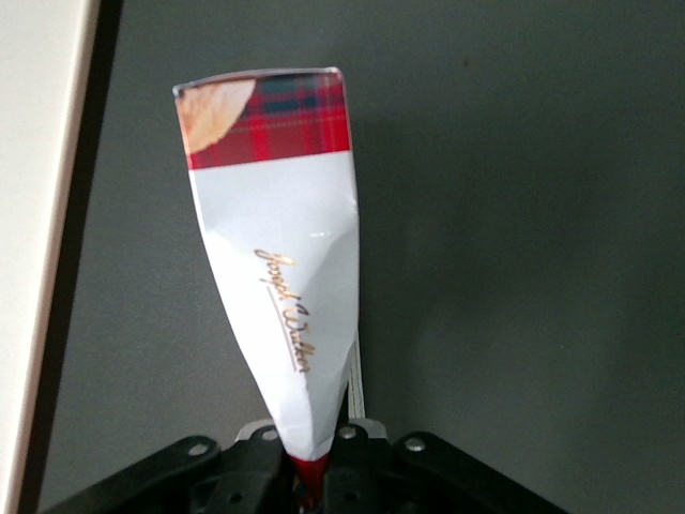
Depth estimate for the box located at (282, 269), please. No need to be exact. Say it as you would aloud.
Nine centimetres
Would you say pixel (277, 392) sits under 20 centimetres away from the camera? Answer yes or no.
Yes
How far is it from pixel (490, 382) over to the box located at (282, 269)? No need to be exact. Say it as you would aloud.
Fourteen centimetres
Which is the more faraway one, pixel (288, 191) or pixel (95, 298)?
Pixel (95, 298)
